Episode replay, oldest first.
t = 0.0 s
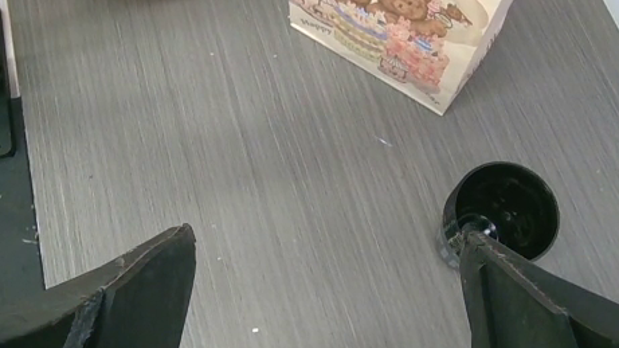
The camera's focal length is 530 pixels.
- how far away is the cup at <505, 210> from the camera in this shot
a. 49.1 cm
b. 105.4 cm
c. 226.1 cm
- a
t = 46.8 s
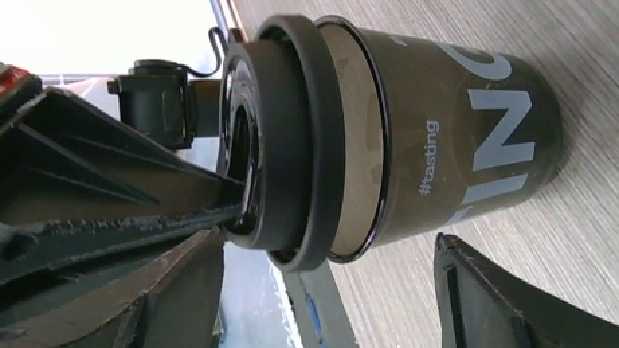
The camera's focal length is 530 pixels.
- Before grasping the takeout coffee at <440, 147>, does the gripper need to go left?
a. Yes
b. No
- b
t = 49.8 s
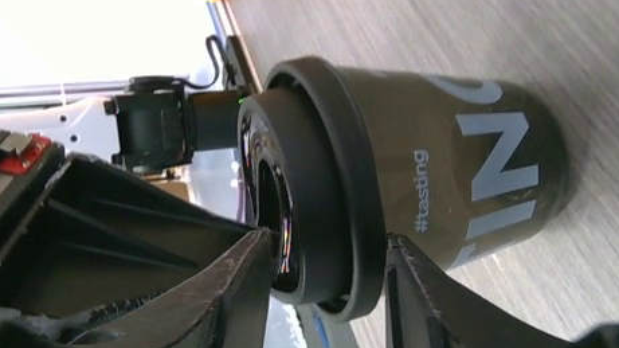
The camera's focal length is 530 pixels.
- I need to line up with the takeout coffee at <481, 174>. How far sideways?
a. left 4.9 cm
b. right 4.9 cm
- b
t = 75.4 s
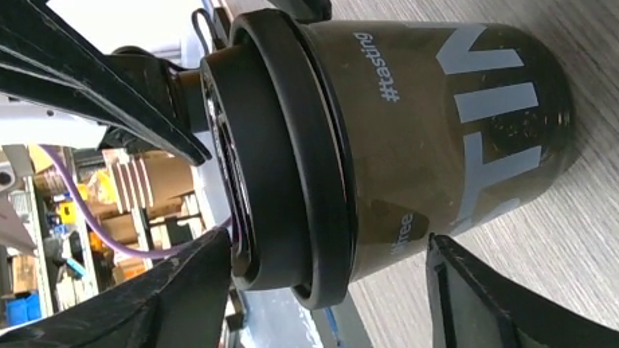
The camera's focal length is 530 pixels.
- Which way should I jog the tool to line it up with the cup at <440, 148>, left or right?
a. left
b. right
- b
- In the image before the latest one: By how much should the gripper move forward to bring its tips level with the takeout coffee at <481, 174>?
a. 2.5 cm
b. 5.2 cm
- a
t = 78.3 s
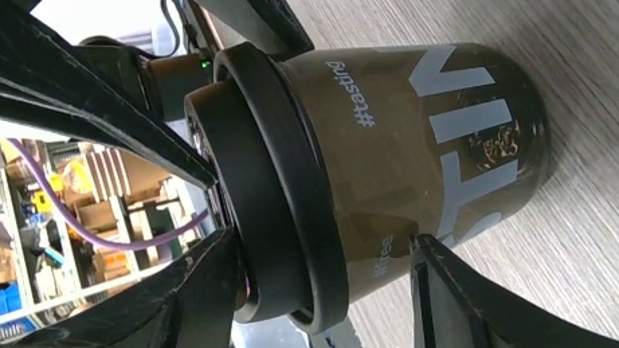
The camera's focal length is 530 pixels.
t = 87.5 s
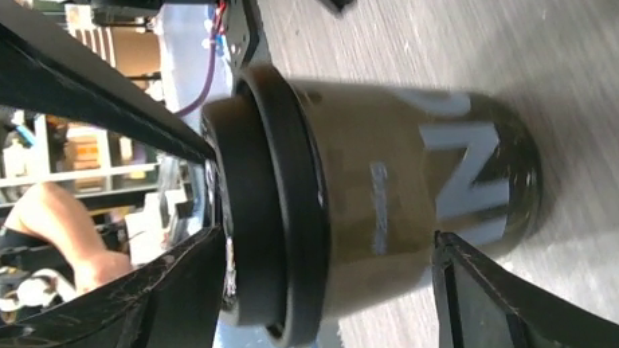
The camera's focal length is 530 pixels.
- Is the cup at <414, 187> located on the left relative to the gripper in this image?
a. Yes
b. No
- b
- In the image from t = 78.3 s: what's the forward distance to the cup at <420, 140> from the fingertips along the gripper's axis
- 1.5 cm.
